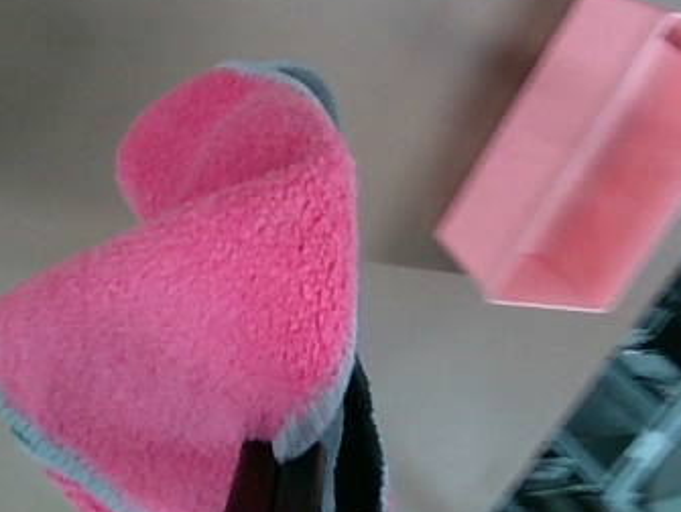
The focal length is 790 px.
The extra depth of the spot at pixel (633, 94) over the spot at pixel (460, 141) is 4.8in.
Between the spot at pixel (462, 200) and the spot at pixel (206, 356), the one lying at greater depth is the spot at pixel (462, 200).
In this image, the depth of the cloth at (208, 303) is roughly 6.3in.
Ranking the spot at pixel (387, 185) and the spot at pixel (342, 344) by depth, the farther comes out as the spot at pixel (387, 185).
The spot at pixel (143, 382) has a depth from the camera of 6.4in.
